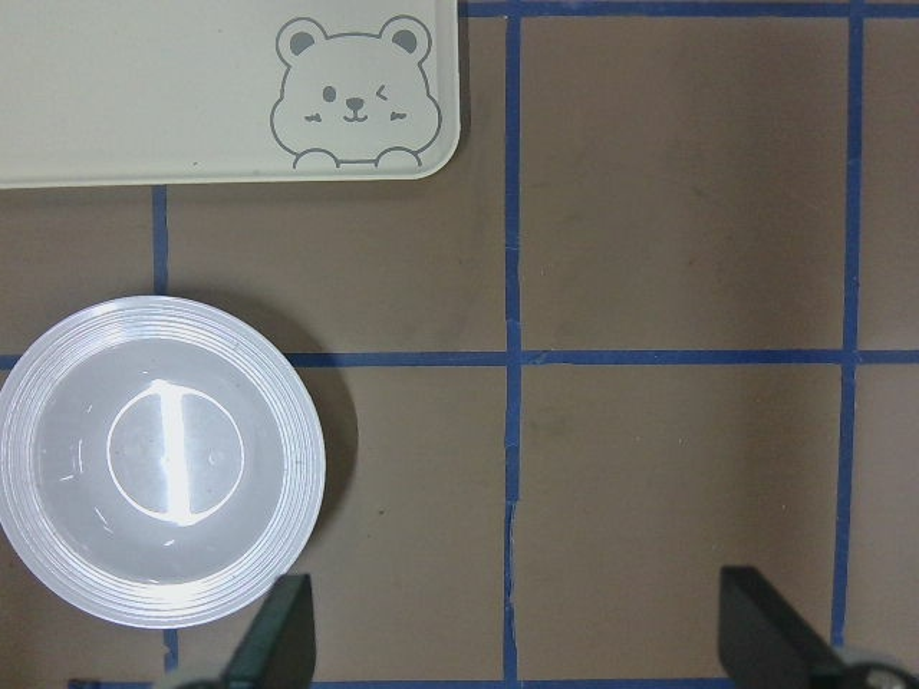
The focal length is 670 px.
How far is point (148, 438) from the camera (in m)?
0.468
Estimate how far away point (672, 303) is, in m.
0.471
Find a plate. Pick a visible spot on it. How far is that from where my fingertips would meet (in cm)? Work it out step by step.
Where the fingertips would meet: pixel (511, 584), depth ≈ 16.0 cm
Plate: pixel (164, 452), depth ≈ 47.0 cm
Ahead = object depth - fingertip depth = 47.0 - 16.0 = 31.0 cm
Right of the fingertips ≈ -22.1 cm
Down from the fingertips ≈ 1.9 cm
Straight-line distance = sqrt(ahead^2 + right^2 + down^2) = sqrt(31.0^2 + (-22.1)^2 + 1.9^2) = 38.1 cm
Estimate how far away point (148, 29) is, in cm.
45.3
